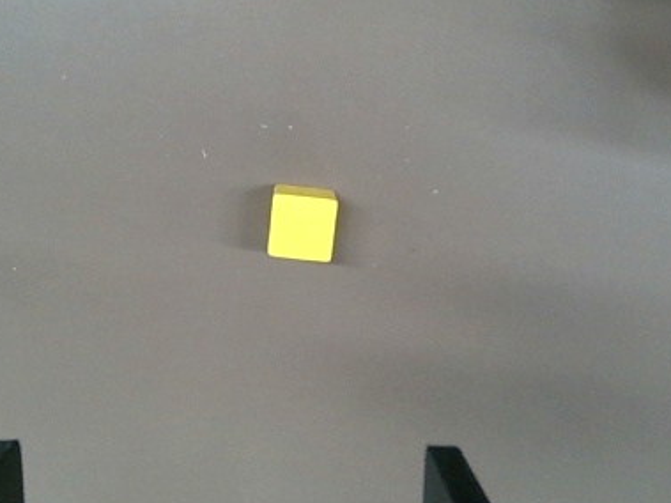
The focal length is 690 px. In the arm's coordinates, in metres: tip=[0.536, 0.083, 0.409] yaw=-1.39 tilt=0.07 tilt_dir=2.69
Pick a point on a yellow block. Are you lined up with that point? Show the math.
Yellow block: pixel (303, 211)
Spot straight below the gripper: (275, 210)
Gap right in the image ≈ 0.021 m
Gap up in the image ≈ -0.001 m
Image right, in the arm's axes = (cos(yaw), sin(yaw)) = (cos(-1.39), sin(-1.39)) = (0.180, -0.984)
Image up, in the arm's axes = (-sin(yaw), cos(yaw)) = (0.984, 0.180)
Move = gap right · image right + gap up · image up = 0.021 · (0.180, -0.984) + (-0.001) · (0.984, 0.180) = (0.003, -0.021) m
Goal = tip + move = (0.536, 0.083) + (0.003, -0.021) = (0.539, 0.062) m
Distance to move = √(0.003² + (-0.021)²) = 0.021 m
Lined up (within 0.02 m)? 0.021 ≥ 0.02, so no
